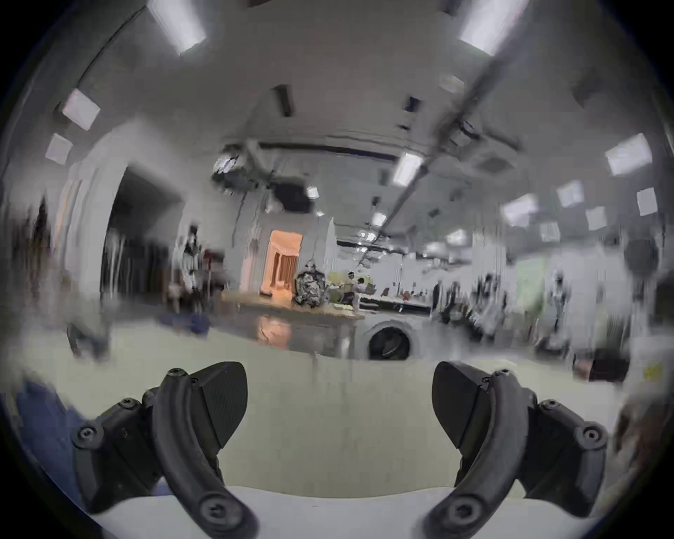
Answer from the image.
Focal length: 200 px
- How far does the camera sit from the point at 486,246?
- around 18ft
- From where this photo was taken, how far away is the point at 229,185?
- around 17ft
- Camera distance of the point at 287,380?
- around 2ft
